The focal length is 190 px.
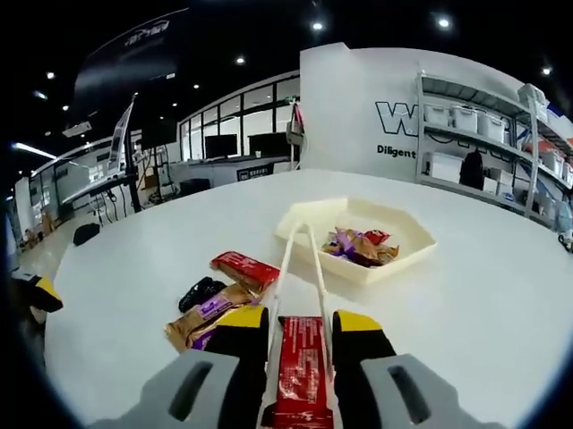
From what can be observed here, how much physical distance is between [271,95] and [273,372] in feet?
13.255

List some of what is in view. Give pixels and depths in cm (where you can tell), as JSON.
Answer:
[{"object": "red snack bar", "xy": [300, 371], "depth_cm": 8.5}, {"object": "cream tray", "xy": [407, 255]}]

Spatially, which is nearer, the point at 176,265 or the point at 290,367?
the point at 290,367

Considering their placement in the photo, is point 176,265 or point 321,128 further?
point 321,128

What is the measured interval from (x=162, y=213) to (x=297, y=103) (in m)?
2.456

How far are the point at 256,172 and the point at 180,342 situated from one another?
2180 mm

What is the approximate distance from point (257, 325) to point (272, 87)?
4057 mm

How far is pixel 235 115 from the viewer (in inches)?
144.70

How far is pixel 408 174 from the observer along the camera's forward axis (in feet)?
6.795

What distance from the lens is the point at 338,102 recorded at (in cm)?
211.7

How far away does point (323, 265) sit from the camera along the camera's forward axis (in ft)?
0.572

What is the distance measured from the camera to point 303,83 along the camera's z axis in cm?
218.7

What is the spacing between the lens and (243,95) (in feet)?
11.054

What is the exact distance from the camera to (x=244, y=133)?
3715 millimetres

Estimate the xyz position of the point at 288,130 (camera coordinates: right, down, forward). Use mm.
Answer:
(-118, -1274, 2322)

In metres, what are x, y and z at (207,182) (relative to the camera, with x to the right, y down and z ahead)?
(-1.132, -0.533, 2.136)

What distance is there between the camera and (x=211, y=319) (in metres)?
0.113

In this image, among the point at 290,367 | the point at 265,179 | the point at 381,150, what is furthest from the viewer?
the point at 381,150
